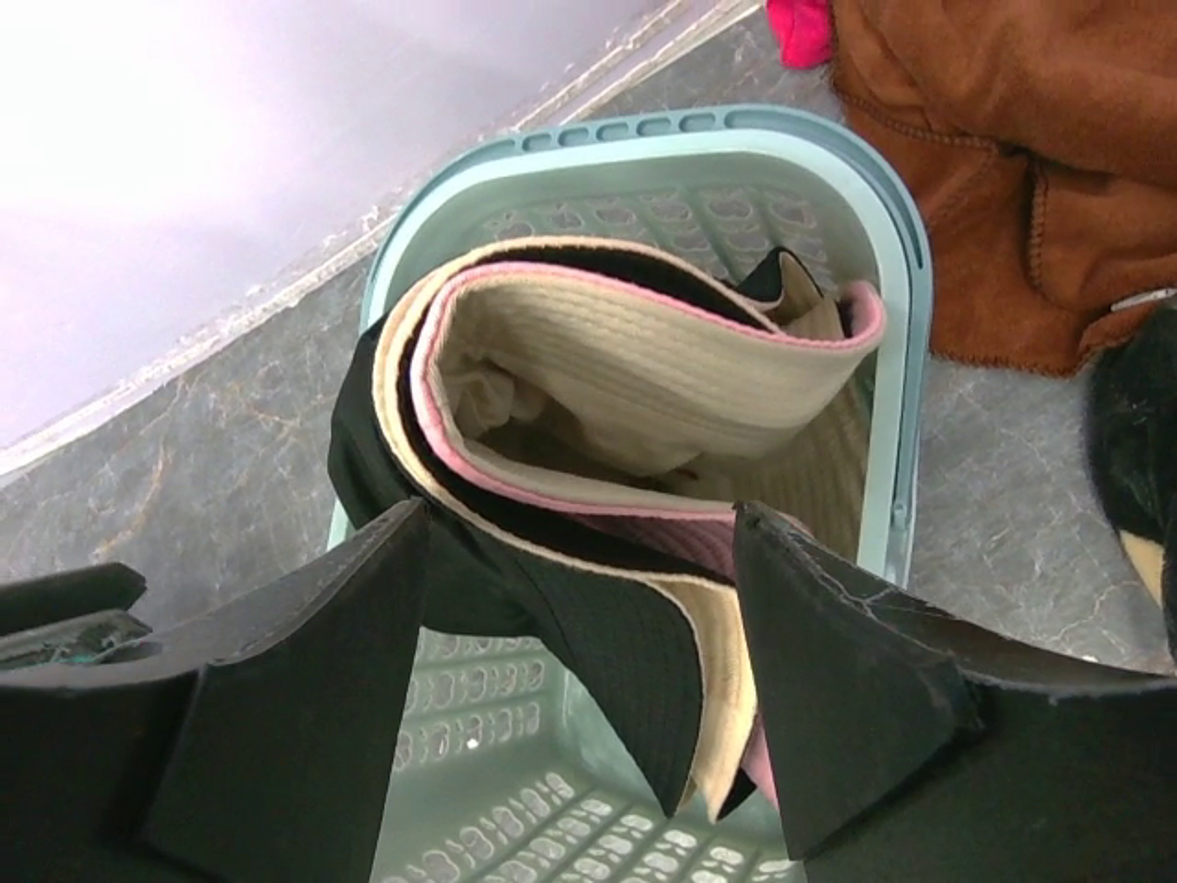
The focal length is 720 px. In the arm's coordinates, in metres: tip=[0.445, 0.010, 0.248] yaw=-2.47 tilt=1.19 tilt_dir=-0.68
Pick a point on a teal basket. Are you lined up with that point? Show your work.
Teal basket: pixel (517, 786)
Going straight down, the gripper lands at: (623, 535)
Error right in the image ≈ -0.132 m
Error up in the image ≈ -0.097 m
Image right, in the arm's axes = (cos(yaw), sin(yaw)) = (cos(-2.47), sin(-2.47)) = (-0.783, -0.622)
Image up, in the arm's axes = (-sin(yaw), cos(yaw)) = (0.622, -0.783)
Move = error right × image right + error up × image up = -0.132 × (-0.783, -0.622) + (-0.097) × (0.622, -0.783) = (0.043, 0.158) m
New position = tip + move = (0.445, 0.010) + (0.043, 0.158) = (0.488, 0.168) m
Length of the move = √(0.043² + 0.158²) = 0.164 m
Lined up (within 0.02 m)? 0.164 ≥ 0.02, so no
